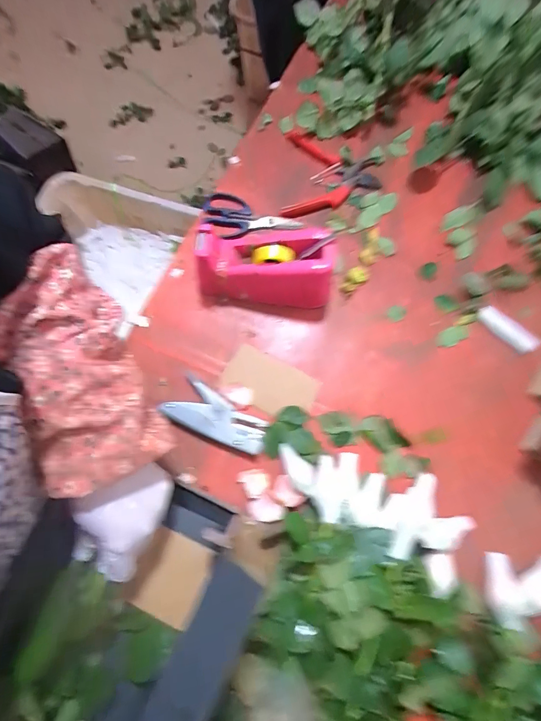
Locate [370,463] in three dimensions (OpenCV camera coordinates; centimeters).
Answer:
(13.7, 14.2, 50.1)

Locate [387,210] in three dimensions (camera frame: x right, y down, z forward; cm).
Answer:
(19.4, -24.9, 60.4)

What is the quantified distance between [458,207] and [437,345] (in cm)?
23.7

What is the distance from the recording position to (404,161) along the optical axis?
0.633 metres

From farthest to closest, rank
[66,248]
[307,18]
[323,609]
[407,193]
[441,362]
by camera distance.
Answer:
[307,18], [407,193], [441,362], [323,609], [66,248]

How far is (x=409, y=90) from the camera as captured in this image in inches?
25.05

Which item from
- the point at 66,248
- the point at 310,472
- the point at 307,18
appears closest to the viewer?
the point at 66,248

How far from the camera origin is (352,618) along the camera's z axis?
407 millimetres

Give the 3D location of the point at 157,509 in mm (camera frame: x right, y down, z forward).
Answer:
(-105, 140, 338)

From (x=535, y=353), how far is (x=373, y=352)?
23.3cm

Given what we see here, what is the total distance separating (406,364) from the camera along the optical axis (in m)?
0.544

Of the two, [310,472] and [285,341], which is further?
[285,341]

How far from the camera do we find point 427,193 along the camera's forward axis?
1.978 ft

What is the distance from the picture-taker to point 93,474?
0.953 feet

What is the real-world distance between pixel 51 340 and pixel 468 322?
548 mm

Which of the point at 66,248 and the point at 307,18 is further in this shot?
the point at 307,18

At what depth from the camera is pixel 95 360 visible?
0.311 meters

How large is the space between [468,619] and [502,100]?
78.4cm

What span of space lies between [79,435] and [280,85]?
0.667 metres

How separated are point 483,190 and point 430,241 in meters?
0.132

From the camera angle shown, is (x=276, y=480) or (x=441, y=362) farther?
(x=441, y=362)

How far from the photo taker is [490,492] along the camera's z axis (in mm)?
498

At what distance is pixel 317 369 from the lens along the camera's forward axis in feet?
1.778
